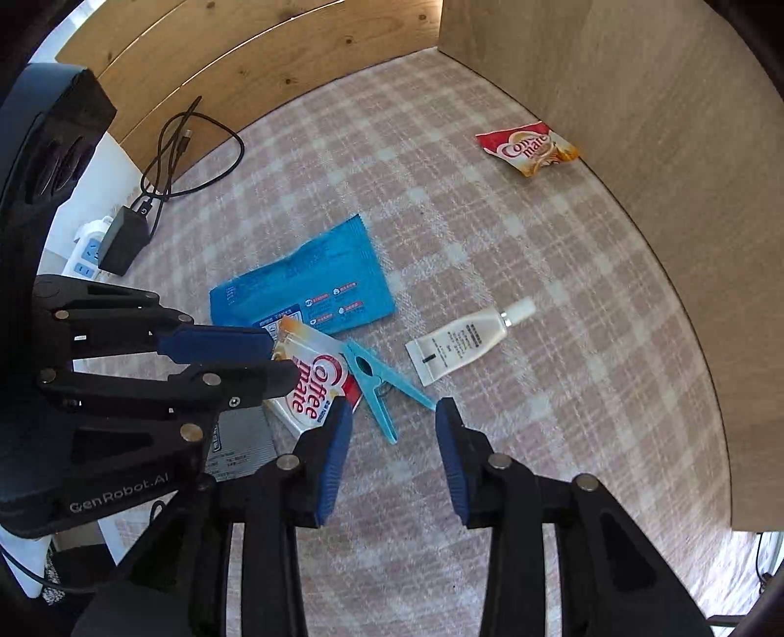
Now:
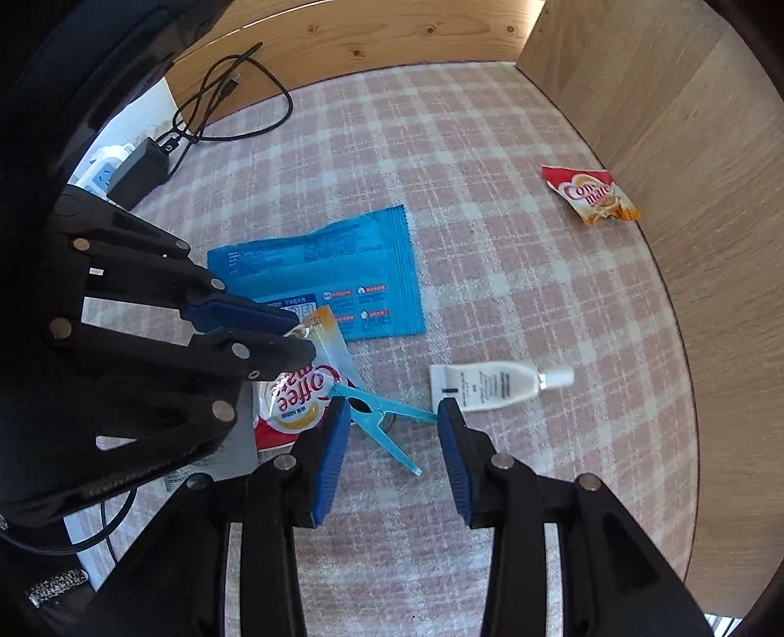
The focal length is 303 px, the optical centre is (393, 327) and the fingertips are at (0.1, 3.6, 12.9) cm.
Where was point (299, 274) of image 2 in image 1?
[282, 290]
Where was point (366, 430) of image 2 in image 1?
[368, 401]
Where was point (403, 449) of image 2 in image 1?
[400, 422]
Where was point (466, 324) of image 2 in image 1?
[433, 296]
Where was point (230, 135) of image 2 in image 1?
[196, 186]
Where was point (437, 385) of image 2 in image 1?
[416, 359]
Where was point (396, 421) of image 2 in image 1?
[392, 390]
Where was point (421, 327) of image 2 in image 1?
[393, 308]
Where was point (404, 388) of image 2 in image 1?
[390, 366]
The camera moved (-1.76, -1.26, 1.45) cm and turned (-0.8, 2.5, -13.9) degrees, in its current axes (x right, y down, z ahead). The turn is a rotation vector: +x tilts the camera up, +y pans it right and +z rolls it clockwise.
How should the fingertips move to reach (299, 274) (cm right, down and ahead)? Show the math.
In image 1: (282, 290)
Lens distortion: too large to triangulate
Depth: about 15.6 cm
Right of the camera: about -5.1 cm
Down from the camera: about -2.9 cm
From the fingertips = (right, down, depth) - fingertips = (-5.1, -2.9, 15.6) - (0.1, 3.6, 12.9) = (-5.2, -6.5, 2.7) cm
Between the fingers? no
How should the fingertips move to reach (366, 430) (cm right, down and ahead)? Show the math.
In image 1: (368, 401)
Lens distortion: too large to triangulate
Depth: about 13.1 cm
Right of the camera: about -1.2 cm
Down from the camera: about 4.7 cm
From the fingertips = (right, down, depth) - fingertips = (-1.2, 4.7, 13.1) - (0.1, 3.6, 12.9) = (-1.3, 1.1, 0.2) cm
Between the fingers? maybe
